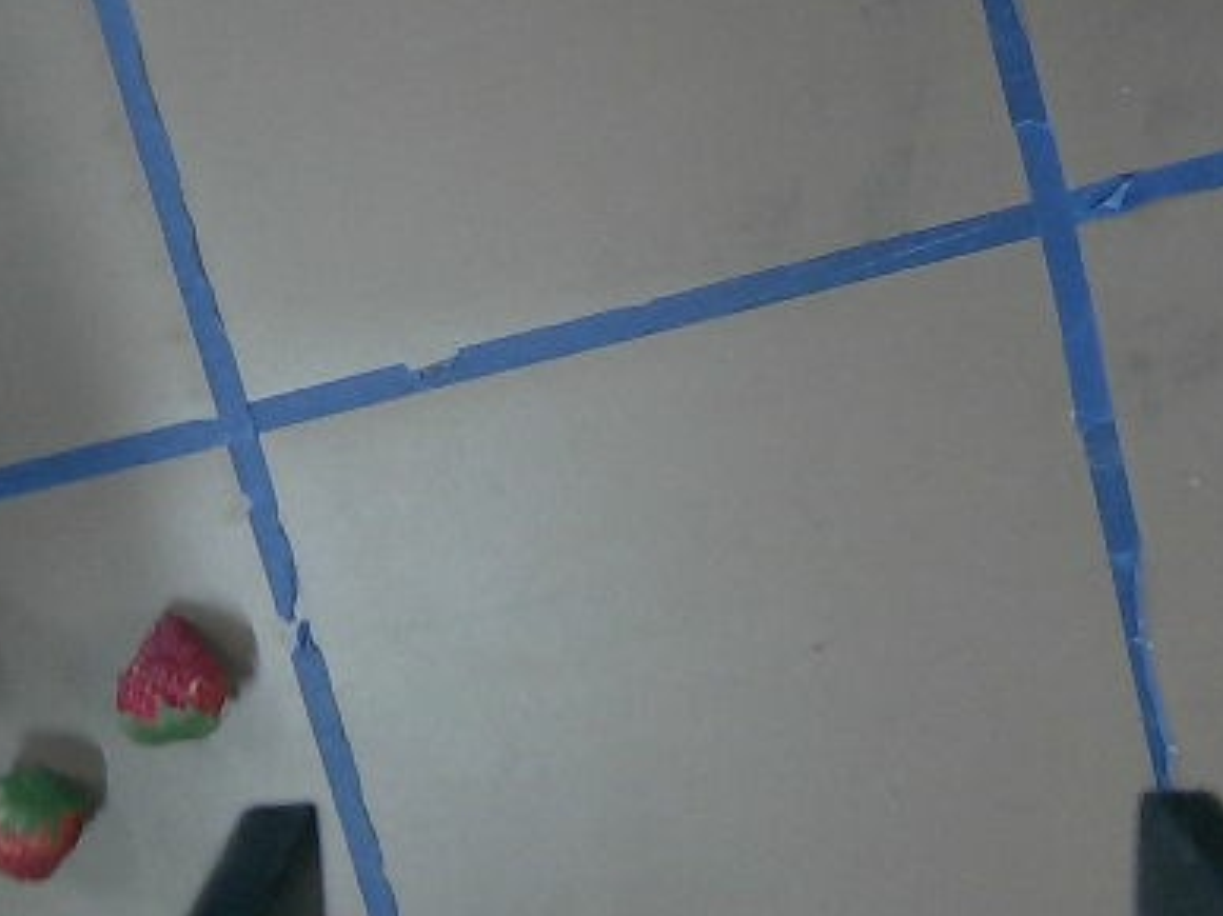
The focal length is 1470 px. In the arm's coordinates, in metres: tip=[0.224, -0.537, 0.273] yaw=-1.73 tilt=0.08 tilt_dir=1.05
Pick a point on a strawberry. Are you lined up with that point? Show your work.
Strawberry: at (175, 690)
Spot straight below the gripper: (731, 445)
Error right in the image ≈ -0.160 m
Error up in the image ≈ -0.066 m
Image right, in the arm's axes = (cos(yaw), sin(yaw)) = (cos(-1.73), sin(-1.73)) = (-0.159, -0.987)
Image up, in the arm's axes = (-sin(yaw), cos(yaw)) = (0.987, -0.159)
Move = error right · image right + error up · image up = -0.160 · (-0.159, -0.987) + (-0.066) · (0.987, -0.159) = (-0.040, 0.168) m
Target = tip + move = (0.224, -0.537) + (-0.040, 0.168) = (0.184, -0.369) m
Distance to move = √((-0.040)² + 0.168²) = 0.173 m
Lined up (within 0.02 m)? 0.173 ≥ 0.02, so no
